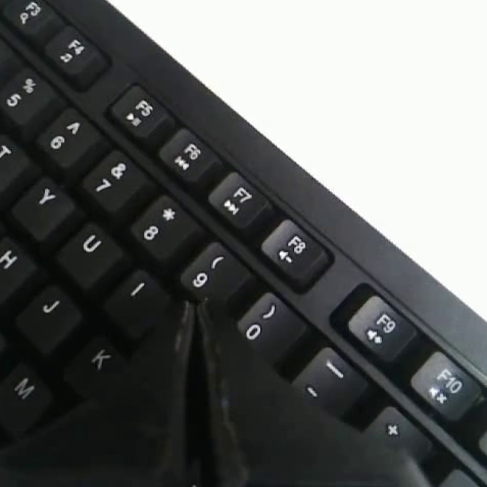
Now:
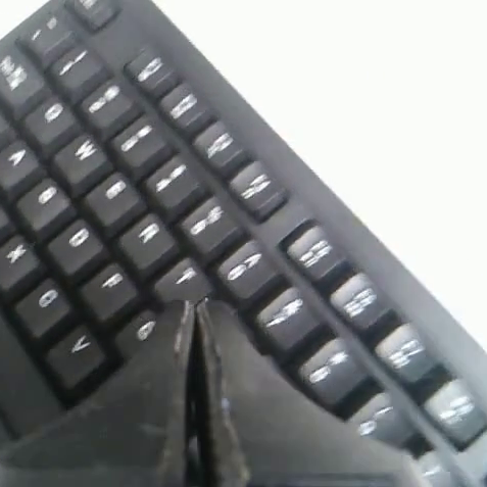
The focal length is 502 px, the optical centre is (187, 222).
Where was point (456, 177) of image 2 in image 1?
[305, 34]
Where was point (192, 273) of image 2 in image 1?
[9, 149]
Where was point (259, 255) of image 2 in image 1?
[81, 122]
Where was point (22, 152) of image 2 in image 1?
out of view
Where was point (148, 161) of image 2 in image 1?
out of view
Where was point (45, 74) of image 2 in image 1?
out of view
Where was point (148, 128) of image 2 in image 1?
out of view
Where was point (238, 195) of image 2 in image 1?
[55, 61]
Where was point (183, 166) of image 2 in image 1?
out of view
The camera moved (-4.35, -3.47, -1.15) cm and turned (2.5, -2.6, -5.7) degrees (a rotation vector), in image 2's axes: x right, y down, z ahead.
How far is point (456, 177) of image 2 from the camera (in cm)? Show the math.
Same point in image 1: (305, 34)
Lens distortion: small
Corrected for the turn = (305, 34) rotated by (-2.5, 2.6, 5.7) degrees = (344, 70)
Disparity in x = 344 - 456 = -112 px
Pixels from centre = 344 - 187 = 157 px
Depth = (focal length * move right - pixels from centre * move ahead) / disparity = (502 * (-4.35) - 157 * (-1.15)) / (-112) = (-2183.7 - (-180.55)) / (-112) = -2003.15 / (-112) = 17.9 cm
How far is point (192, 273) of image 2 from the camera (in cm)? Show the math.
Same point in image 1: (9, 149)
Lens distortion: small
Corrected for the turn = (9, 149) rotated by (-2.5, 2.6, 5.7) degrees = (42, 156)
Disparity in x = 42 - 192 = -150 px
Pixels from centre = 42 - 187 = -145 px
Depth = (focal length * move right - pixels from centre * move ahead) / disparity = (502 * (-4.35) - (-145) * (-1.15)) / (-150) = (-2183.7 - 166.75) / (-150) = -2350.45 / (-150) = 15.7 cm
